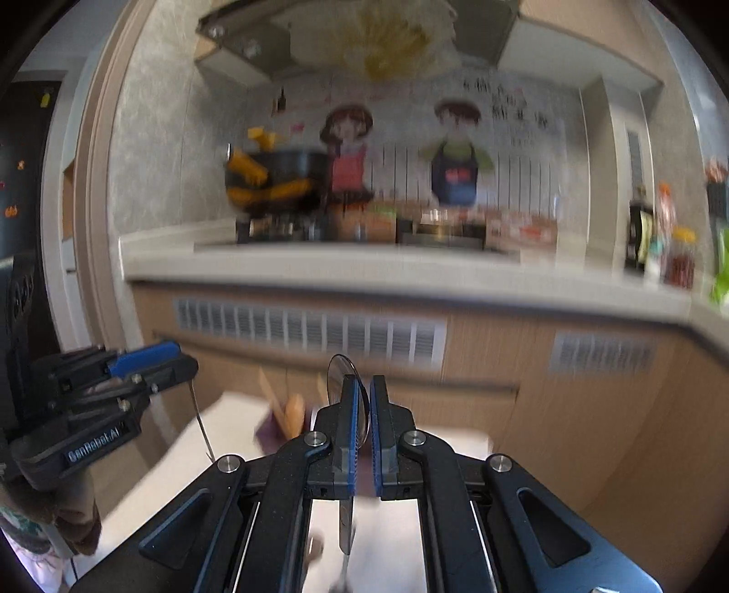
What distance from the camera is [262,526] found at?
4.2 cm

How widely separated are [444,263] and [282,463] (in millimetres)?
357

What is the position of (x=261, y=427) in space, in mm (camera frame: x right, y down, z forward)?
(-144, 168, 358)

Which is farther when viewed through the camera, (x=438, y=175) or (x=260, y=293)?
(x=438, y=175)

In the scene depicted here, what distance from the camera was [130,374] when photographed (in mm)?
117

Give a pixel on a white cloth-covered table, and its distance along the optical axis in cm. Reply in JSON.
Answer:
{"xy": [214, 434], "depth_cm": 45.3}

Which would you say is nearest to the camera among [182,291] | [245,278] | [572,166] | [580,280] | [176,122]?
[580,280]

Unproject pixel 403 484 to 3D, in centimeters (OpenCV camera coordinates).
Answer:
(1.0, 4.4, 6.1)

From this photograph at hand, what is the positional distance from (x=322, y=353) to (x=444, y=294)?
0.776 ft

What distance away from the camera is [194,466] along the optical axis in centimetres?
36.7

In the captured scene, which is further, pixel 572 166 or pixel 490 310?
pixel 572 166

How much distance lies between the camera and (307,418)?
396 millimetres

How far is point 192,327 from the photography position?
56.3 cm

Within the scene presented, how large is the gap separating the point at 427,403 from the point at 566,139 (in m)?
1.03

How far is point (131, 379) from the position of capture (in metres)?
0.11

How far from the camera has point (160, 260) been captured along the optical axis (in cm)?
49.6

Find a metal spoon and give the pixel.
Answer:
[343, 372]

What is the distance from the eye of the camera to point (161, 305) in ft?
1.88

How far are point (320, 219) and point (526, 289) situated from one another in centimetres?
61.7

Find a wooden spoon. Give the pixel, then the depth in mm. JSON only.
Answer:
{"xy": [294, 411], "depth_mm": 383}
